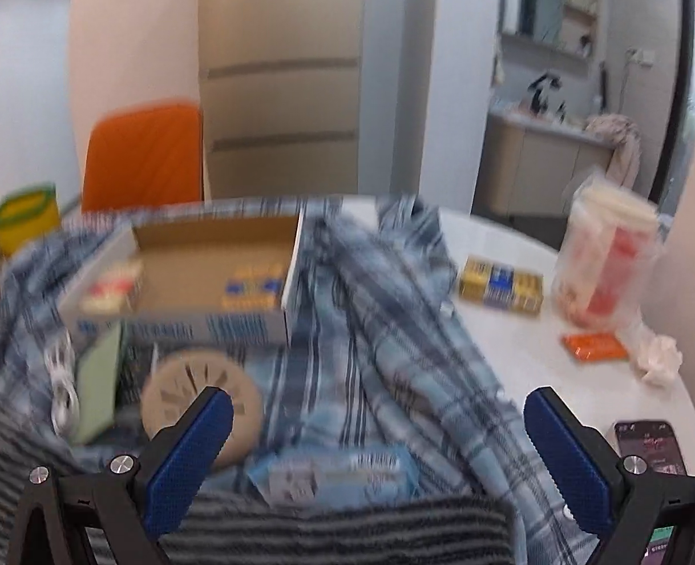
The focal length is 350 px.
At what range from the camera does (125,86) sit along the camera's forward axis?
1.234 m

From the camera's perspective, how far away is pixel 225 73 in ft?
2.980

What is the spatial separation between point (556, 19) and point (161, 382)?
208.3 cm

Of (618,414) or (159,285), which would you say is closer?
(618,414)

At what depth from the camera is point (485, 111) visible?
3.677 feet

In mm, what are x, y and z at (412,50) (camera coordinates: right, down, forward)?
(242, -949, 1187)

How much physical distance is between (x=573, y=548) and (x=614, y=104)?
2137 millimetres

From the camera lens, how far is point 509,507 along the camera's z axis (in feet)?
0.425

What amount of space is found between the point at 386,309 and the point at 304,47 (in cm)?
98.2

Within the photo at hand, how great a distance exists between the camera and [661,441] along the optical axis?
164 mm

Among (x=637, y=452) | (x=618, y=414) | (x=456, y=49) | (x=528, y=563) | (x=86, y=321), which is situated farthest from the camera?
(x=456, y=49)

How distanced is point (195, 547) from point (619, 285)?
377 millimetres

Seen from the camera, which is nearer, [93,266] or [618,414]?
[618,414]

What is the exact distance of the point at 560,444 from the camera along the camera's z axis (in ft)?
0.241

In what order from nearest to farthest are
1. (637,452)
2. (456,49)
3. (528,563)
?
(528,563), (637,452), (456,49)

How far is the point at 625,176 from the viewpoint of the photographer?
3.940 feet

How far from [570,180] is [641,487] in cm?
163.4

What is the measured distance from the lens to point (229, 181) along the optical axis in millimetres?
1112

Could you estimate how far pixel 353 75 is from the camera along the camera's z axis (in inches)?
37.96

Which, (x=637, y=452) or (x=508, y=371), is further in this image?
(x=508, y=371)

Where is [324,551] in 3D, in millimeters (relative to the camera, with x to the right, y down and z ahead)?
(-12, 113, 116)

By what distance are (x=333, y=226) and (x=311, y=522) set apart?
316 mm

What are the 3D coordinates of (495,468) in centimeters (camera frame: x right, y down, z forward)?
(7.7, 10.0, 15.6)
